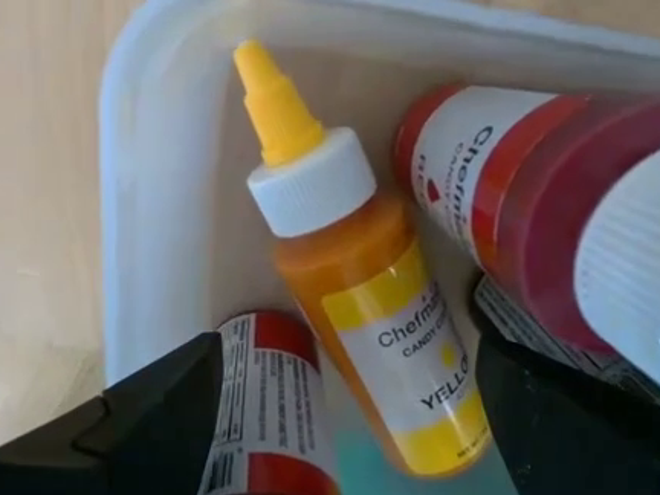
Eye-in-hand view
Operator: Hey, are your fingertips off to the left of the red-capped bottle located at (265, 413)? Answer in JSON.
Robot: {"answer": false}
Operator: which is further from the gripper's fingertips, the larger red bottle located at (555, 153) or the yellow colouring bottle located at (379, 312)? give the object's name. Answer in JSON.
Robot: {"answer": "larger red bottle"}
Operator: In comparison to the larger red bottle located at (555, 153), how is the red-capped bottle located at (265, 413) placed relative to the camera: closer or farther? Answer in JSON.
Robot: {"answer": "farther"}
